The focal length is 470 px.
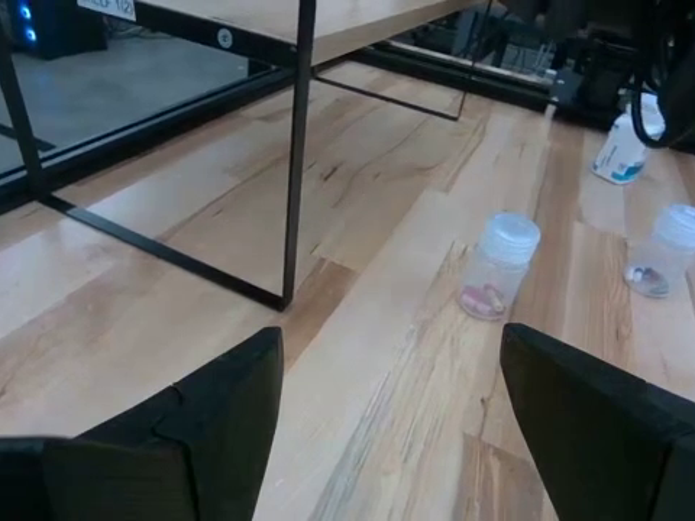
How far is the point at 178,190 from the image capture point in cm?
36.8

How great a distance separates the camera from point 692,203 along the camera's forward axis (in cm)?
48.4

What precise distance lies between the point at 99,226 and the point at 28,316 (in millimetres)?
87

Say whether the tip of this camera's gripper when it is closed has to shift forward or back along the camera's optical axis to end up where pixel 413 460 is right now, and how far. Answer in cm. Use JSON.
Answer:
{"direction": "forward", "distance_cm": 10.3}

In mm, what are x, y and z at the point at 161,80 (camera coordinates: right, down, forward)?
(-1142, -1105, 2876)

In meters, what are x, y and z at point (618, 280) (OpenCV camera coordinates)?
(0.206, 0.015, 0.353)

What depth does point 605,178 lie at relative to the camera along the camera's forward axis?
500 mm

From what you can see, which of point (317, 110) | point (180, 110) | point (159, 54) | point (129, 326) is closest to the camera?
point (129, 326)

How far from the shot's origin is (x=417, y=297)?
11.98 inches

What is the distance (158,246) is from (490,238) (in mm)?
210

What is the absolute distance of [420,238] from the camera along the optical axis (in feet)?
1.18

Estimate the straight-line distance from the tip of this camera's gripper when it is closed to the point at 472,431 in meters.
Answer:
0.14

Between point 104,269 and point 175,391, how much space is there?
243 mm

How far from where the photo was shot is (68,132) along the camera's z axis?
217.1cm

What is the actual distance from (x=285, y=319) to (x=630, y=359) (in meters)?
0.21

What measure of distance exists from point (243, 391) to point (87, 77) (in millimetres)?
3260

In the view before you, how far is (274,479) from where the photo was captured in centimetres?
19.6

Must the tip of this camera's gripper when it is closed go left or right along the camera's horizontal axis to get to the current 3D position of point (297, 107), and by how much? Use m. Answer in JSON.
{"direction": "left", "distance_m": 0.033}

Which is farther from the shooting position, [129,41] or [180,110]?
[129,41]

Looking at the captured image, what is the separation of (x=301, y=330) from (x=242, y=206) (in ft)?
0.45

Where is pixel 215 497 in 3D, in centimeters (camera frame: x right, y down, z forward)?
(-1.9, 3.4, 6.7)

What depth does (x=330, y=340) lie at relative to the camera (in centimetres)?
26.4

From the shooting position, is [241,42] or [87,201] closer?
[241,42]

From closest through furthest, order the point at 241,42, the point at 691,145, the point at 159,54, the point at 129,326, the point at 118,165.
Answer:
1. the point at 241,42
2. the point at 129,326
3. the point at 118,165
4. the point at 691,145
5. the point at 159,54

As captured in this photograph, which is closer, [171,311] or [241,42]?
[241,42]

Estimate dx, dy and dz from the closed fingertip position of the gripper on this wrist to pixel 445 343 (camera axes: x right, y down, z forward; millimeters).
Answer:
(47, 28, 165)

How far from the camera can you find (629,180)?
0.49 meters
